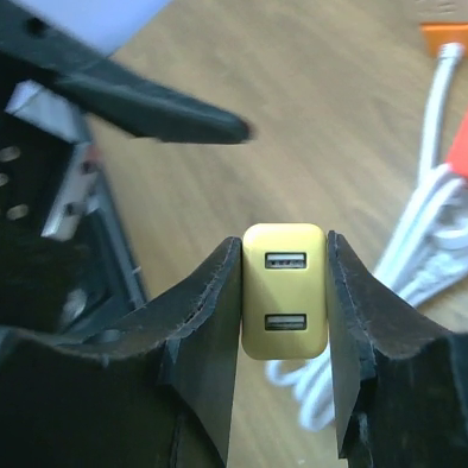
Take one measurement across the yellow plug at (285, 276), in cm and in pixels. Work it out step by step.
Actual size ≈ 3.9 cm
Endpoints: (285, 223), (285, 359)
Size in pixels = 359 - 223 = 136 px
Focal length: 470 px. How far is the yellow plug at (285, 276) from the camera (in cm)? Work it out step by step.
Distance from the camera = focal length · actual size / size in pixels = 470 · 3.9 / 136 = 13.5 cm
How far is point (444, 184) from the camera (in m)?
0.267
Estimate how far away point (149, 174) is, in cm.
46.3
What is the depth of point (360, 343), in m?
0.068
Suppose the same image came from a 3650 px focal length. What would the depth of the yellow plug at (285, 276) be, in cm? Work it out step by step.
Distance from the camera = focal length · actual size / size in pixels = 3650 · 3.9 / 136 = 104.7 cm
